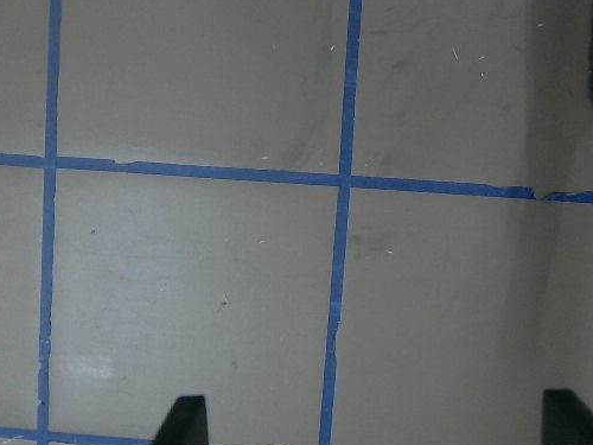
In the real scene, point (544, 138) and point (507, 23) are separated by 96 mm, point to point.
The range from the camera to point (70, 325) is 484 mm.
The vector from point (301, 428) to point (563, 39) has a length of 385 mm.
Of point (48, 320) and point (507, 23), the one farther from the camera is point (48, 320).
The 3D distance between point (48, 320) and point (338, 396) comes to 256 mm.
The range from the camera to point (301, 428) is 476 mm.
